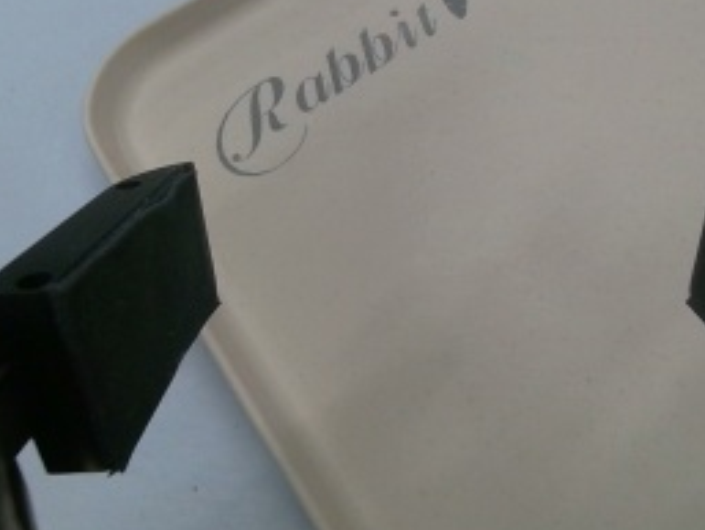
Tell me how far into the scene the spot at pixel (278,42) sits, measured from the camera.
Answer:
20.5 centimetres
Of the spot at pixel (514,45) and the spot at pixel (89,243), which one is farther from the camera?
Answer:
the spot at pixel (514,45)
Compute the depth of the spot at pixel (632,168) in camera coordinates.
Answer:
16.8 centimetres
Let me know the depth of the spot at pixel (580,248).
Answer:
16.2 centimetres
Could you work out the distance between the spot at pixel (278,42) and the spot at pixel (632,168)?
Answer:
12.3 centimetres
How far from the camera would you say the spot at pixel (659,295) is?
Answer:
15.4 centimetres
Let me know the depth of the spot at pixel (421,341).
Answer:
16.0 centimetres
